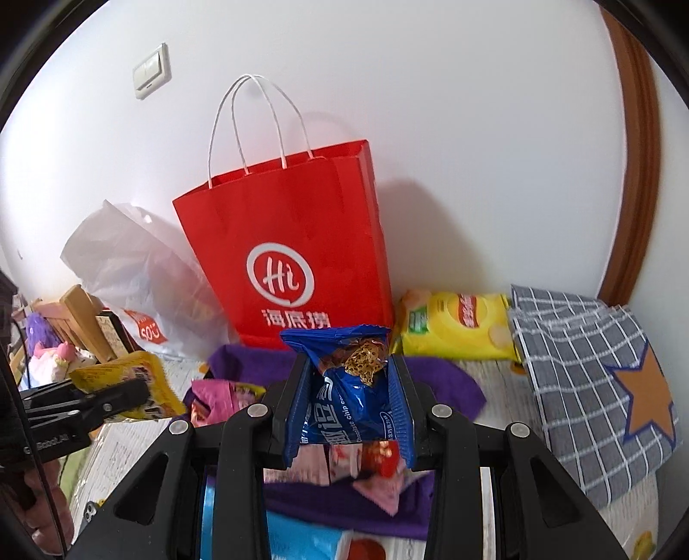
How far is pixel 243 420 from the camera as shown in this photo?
0.07 m

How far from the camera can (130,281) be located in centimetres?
27.9

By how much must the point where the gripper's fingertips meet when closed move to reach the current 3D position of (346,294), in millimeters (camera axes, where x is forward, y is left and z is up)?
(152, 5, 35)

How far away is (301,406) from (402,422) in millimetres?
36

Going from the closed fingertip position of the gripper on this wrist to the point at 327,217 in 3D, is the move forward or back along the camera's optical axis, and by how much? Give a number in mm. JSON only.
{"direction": "forward", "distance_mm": 100}

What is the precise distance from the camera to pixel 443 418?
0.238 ft

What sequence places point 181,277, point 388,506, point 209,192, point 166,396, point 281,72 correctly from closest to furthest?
point 166,396 → point 388,506 → point 209,192 → point 281,72 → point 181,277

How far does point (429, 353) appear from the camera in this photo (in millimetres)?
323

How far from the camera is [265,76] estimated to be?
0.26m

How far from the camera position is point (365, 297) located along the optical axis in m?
0.28

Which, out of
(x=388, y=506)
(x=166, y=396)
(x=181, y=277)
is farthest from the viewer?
(x=181, y=277)

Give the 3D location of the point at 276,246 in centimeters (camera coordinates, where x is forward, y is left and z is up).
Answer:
(26.1, 7.6, 4.8)

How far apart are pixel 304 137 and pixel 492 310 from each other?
0.35 m

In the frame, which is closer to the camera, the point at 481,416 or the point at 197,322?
the point at 481,416

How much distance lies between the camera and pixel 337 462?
214mm

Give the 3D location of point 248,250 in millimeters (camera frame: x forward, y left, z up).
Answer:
(271, 110, 47)

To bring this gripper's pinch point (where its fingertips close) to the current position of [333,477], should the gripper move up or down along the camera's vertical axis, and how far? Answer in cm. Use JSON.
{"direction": "down", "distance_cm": 15.2}

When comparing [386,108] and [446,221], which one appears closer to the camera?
[386,108]

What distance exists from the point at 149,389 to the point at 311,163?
0.707 feet

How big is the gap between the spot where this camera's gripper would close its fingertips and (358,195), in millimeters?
141

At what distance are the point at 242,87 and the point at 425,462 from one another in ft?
1.41

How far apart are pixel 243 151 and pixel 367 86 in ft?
0.64

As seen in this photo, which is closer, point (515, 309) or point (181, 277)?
point (515, 309)

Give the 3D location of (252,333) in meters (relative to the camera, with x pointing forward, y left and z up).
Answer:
(0.365, 0.142, -0.059)

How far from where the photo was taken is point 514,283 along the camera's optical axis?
0.39m

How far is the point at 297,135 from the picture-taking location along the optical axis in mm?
306

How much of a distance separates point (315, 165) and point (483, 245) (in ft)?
0.93
